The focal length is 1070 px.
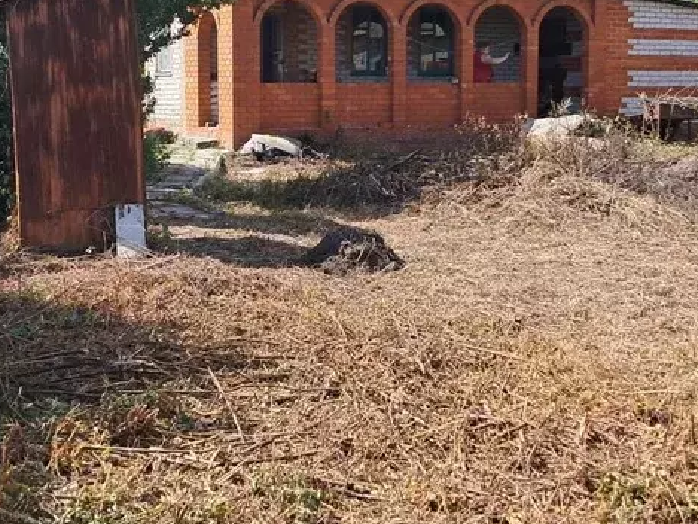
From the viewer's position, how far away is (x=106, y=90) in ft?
25.3

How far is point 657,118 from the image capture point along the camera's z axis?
46.6 ft

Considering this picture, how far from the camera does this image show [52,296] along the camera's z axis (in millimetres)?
6034

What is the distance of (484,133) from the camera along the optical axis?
1245 centimetres

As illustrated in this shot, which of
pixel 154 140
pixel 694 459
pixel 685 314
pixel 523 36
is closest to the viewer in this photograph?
pixel 694 459

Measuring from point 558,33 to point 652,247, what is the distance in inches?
600

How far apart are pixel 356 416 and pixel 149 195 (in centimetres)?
864

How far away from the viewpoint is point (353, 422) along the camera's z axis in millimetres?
4335

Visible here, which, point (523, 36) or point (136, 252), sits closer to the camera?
point (136, 252)

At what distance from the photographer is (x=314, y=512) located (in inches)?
141

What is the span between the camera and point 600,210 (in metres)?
10.3

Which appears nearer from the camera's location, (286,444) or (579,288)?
(286,444)

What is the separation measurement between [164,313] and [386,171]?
6.55 metres

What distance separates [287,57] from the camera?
21.2 m

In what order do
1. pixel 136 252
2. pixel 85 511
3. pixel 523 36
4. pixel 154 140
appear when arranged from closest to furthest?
1. pixel 85 511
2. pixel 136 252
3. pixel 154 140
4. pixel 523 36

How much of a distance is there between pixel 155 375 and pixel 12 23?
399cm

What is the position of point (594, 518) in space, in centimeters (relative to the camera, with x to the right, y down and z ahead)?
(81, 84, 364)

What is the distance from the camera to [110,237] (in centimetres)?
784

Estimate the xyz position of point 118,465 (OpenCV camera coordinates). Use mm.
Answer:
(-805, 701, 3844)

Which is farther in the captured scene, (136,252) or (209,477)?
(136,252)

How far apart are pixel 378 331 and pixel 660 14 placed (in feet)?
57.5

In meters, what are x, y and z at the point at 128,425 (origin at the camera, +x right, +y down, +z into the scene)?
(-0.83, 0.60, 4.12)

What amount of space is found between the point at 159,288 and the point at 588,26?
53.3 feet
